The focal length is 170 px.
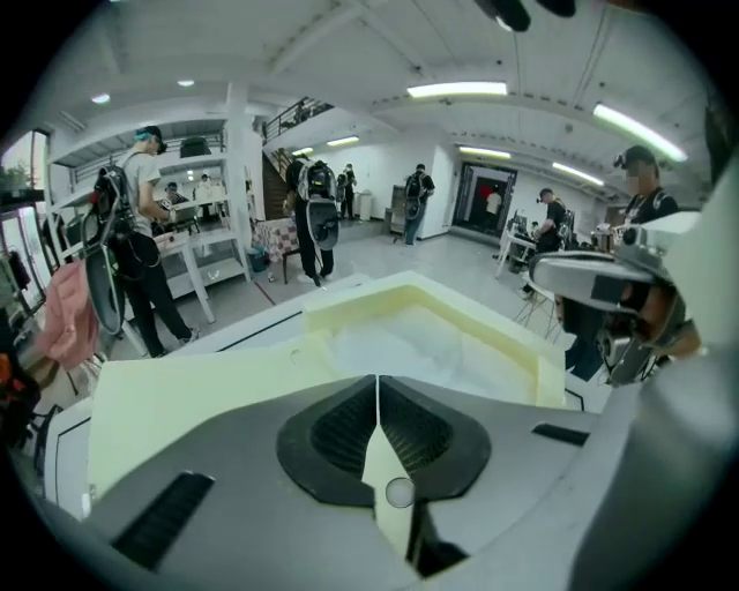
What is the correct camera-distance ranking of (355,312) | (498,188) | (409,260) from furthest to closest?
(498,188) > (409,260) > (355,312)

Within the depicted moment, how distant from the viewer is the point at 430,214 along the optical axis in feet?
13.41

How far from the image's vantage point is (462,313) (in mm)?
260

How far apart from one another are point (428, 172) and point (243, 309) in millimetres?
4314

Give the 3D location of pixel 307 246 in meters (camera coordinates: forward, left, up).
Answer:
(1.687, 0.674, 0.489)

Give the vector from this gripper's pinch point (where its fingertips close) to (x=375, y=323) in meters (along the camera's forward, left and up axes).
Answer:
(0.183, 0.004, 0.003)

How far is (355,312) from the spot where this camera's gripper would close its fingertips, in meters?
0.18

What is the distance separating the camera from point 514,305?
2081 millimetres

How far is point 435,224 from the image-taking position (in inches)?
181.91

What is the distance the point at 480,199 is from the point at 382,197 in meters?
3.83

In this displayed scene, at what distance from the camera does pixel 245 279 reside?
185.0 cm

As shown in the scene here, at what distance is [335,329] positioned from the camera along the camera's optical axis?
273 millimetres

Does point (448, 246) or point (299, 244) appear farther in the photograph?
point (448, 246)

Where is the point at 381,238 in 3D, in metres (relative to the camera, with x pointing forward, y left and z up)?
(4.028, -0.188, 1.329)

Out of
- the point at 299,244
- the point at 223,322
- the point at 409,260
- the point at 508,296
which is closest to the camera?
the point at 223,322

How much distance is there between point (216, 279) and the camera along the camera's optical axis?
155.2cm

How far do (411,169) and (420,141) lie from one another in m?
0.68

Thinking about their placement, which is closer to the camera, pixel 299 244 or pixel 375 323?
pixel 375 323

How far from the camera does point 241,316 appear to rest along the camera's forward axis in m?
1.36

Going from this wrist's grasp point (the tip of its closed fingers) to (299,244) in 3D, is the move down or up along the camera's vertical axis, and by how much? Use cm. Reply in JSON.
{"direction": "up", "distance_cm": 57.7}

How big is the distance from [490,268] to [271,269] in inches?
153.68

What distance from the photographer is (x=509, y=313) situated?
1.90m

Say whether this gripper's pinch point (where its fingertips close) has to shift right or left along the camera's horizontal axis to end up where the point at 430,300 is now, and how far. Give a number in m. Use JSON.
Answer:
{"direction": "right", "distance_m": 0.092}

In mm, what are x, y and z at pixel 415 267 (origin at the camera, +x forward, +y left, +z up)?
(2762, -670, 438)

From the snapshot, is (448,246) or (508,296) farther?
(448,246)

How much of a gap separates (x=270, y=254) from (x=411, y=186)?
2853 millimetres

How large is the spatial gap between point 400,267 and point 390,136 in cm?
348.3
